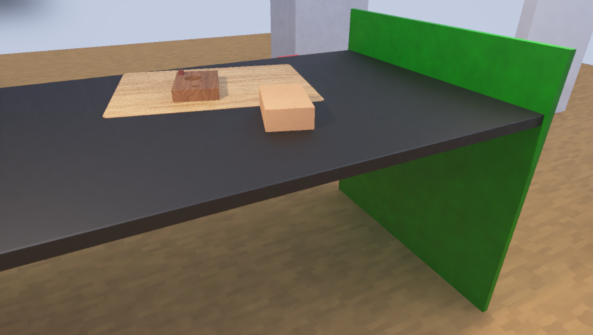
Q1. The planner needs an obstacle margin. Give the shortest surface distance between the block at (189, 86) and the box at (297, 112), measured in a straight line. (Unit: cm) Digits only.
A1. 11.3

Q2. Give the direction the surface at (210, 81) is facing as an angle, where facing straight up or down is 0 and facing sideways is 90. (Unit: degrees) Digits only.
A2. 0

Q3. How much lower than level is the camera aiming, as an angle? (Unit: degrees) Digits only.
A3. 28

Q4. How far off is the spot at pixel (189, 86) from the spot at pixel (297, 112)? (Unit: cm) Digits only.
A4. 35.3

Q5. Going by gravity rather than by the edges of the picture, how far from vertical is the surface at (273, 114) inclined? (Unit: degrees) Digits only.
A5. 0

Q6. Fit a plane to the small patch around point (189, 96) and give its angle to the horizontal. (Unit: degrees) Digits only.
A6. 90

